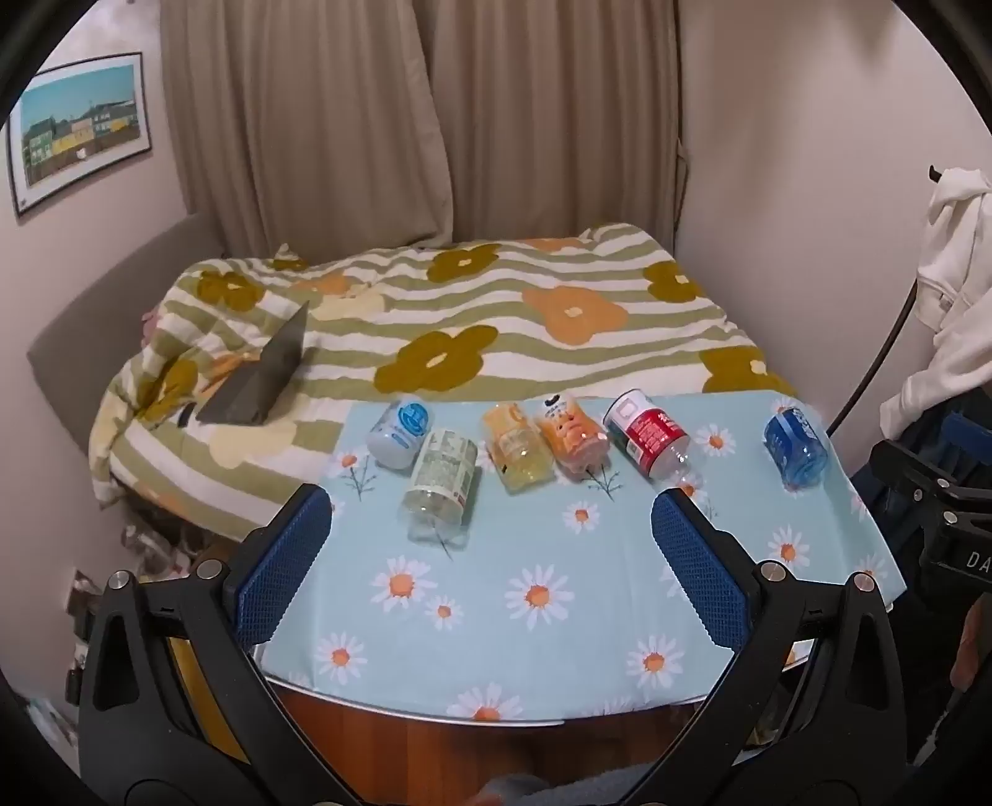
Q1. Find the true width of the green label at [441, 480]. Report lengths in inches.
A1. Around 2.3 in

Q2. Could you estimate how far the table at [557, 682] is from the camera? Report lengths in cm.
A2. Around 24.6 cm

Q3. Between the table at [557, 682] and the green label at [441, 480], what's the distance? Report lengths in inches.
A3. Around 8.8 in

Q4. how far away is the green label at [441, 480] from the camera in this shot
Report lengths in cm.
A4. Around 35.9 cm

